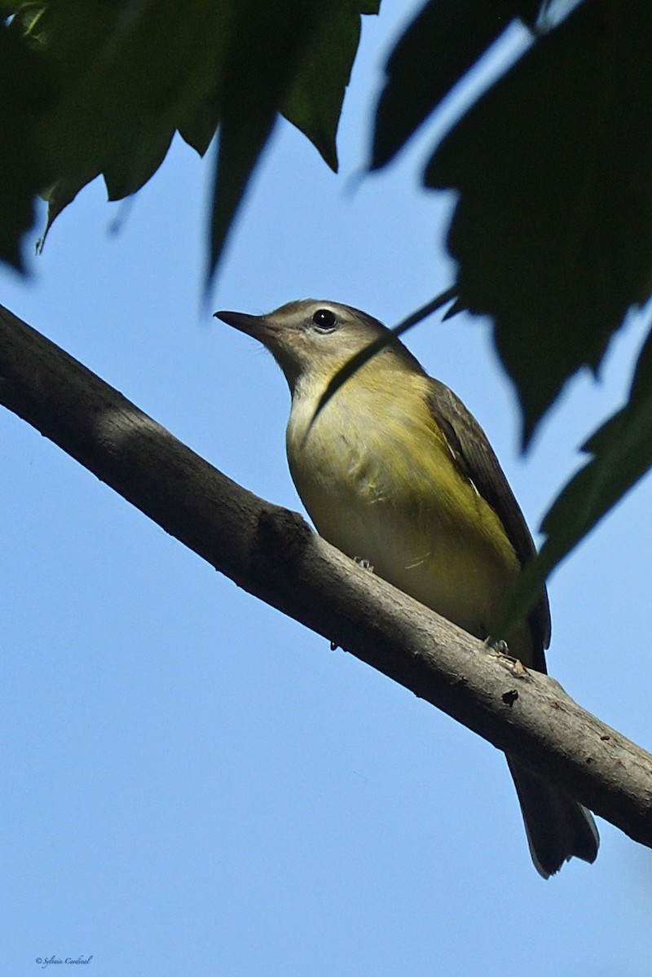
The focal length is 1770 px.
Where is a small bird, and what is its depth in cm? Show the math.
Position in the image: (415, 502)
Edges: (305, 303), (594, 858)
Apparent size = sqrt((594 - 305)^2 + (858 - 303)^2) = 626 px
Actual size: about 10.7 cm
Distance = focal length * actual size / apparent size = 1770 * 10.7 / 626 = 30.3 cm
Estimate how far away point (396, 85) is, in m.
0.132
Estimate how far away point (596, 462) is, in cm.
13.3
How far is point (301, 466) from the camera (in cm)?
30.3
